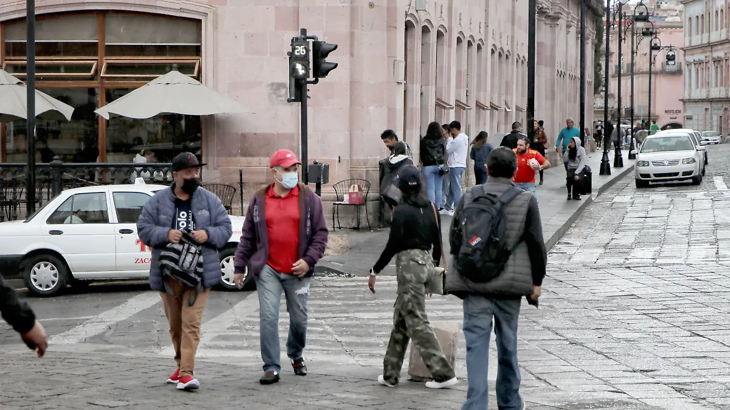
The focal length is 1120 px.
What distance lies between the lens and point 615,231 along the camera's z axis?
20359mm

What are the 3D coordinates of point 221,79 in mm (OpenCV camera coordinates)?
(-2645, -2314, 20641)

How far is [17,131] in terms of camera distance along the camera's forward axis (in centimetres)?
2109

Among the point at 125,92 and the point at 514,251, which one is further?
the point at 125,92

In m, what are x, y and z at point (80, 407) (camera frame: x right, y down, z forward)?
(-1.84, 1.31, 7.24)

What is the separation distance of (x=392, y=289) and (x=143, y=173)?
7.02 meters

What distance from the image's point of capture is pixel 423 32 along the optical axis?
81.0 ft

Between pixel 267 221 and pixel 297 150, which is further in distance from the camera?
pixel 297 150

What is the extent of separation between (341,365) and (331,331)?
69.4 inches

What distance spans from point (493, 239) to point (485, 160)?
16.8m

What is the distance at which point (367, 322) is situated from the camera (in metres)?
11.0

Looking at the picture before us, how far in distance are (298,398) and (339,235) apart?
11189 millimetres

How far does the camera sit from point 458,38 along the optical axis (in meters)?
28.2

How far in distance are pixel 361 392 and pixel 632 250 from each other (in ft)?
34.3

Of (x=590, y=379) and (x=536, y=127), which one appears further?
(x=536, y=127)

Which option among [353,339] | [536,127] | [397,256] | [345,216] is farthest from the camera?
[536,127]

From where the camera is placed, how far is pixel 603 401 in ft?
24.4

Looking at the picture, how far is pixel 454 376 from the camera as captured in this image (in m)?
7.91

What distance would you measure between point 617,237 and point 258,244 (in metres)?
12.1

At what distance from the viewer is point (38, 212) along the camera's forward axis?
13.7 meters

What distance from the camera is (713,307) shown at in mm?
11492

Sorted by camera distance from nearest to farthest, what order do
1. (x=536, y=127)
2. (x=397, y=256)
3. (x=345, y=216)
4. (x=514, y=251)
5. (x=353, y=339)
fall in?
(x=514, y=251) → (x=397, y=256) → (x=353, y=339) → (x=345, y=216) → (x=536, y=127)

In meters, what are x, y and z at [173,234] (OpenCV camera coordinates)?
(-1.37, 0.21, 7.95)
